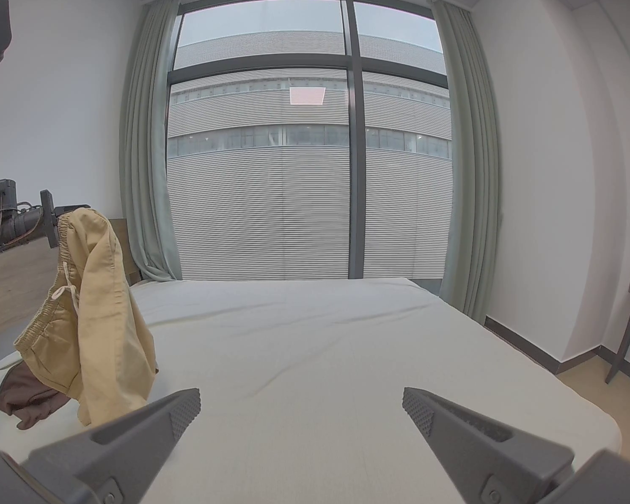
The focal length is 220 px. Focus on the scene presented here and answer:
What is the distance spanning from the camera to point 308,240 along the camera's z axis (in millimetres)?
1598

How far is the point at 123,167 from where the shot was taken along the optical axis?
120.1 centimetres

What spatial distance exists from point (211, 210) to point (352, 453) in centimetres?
158.7

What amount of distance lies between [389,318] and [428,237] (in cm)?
95.9

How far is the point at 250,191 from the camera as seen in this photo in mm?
1506

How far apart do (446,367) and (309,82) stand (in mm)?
1897

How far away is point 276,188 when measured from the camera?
152.8cm

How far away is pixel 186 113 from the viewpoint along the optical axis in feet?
4.49

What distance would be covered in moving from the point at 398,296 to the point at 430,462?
0.90m

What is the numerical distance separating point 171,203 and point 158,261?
1.430 ft

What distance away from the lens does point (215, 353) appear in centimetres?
58.5

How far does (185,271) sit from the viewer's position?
1.50 m

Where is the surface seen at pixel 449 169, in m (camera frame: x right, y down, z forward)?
(1.028, -0.646, 1.513)

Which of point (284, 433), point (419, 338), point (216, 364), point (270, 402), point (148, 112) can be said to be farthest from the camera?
point (148, 112)

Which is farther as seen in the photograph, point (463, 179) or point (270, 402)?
point (463, 179)

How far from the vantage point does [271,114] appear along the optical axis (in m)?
1.45

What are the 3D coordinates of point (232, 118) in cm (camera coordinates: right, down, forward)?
(-57.9, -98.0, 142.0)

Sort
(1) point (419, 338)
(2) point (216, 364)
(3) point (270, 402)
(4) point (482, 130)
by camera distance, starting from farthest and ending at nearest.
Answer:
(4) point (482, 130) > (1) point (419, 338) > (2) point (216, 364) > (3) point (270, 402)

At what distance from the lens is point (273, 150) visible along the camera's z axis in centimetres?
149.1

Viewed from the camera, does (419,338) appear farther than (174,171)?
No

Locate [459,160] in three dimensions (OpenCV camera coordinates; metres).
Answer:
(1.024, -0.669, 1.372)

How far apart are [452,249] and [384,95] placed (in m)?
1.22

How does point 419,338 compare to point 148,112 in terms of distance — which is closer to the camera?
point 419,338
